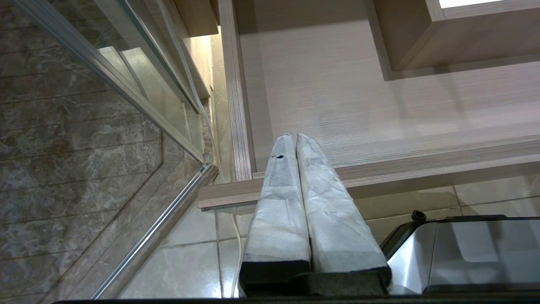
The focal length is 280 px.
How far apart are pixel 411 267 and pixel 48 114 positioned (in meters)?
0.864

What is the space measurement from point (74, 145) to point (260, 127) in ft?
1.701

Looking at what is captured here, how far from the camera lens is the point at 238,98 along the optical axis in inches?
12.11

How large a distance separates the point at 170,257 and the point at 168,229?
0.206 ft

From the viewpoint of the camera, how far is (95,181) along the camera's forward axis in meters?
0.643

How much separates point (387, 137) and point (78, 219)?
0.669m

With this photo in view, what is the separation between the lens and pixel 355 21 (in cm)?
47.8

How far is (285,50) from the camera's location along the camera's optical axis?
0.466 m

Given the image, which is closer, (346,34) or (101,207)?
(346,34)

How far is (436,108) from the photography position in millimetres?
437

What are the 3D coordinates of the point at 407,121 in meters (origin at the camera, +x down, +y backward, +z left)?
(-0.059, -0.432, -0.225)

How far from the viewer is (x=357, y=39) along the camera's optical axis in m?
0.469

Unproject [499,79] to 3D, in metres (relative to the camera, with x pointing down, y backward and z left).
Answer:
(-0.133, -0.447, -0.389)

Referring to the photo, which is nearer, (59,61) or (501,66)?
(501,66)

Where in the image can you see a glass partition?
(126,84)

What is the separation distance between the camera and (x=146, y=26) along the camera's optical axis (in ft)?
1.307

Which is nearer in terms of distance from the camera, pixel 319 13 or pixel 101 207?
pixel 319 13

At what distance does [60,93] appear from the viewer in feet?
2.328
